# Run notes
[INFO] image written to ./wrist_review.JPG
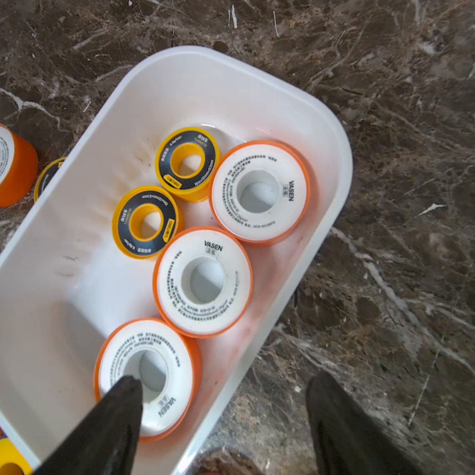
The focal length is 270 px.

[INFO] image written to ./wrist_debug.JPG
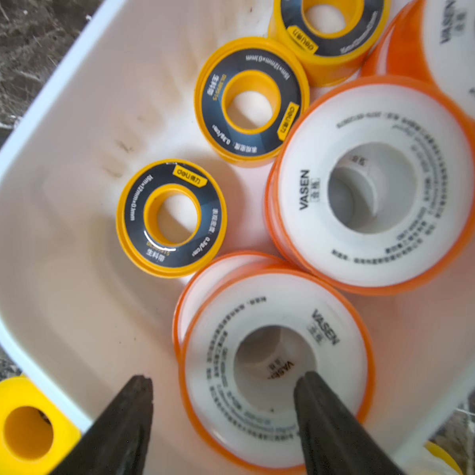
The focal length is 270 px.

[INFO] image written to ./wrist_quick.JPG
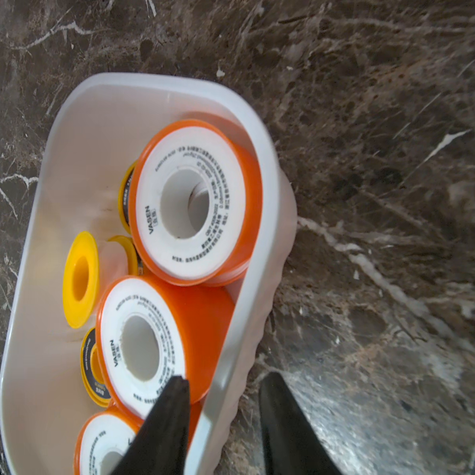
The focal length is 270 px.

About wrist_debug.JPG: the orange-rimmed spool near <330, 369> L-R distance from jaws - right: 39 mm
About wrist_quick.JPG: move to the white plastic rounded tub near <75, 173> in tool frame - left: 102 mm; up: 43 mm; forward: 114 mm
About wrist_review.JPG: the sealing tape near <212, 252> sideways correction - left: 10 mm
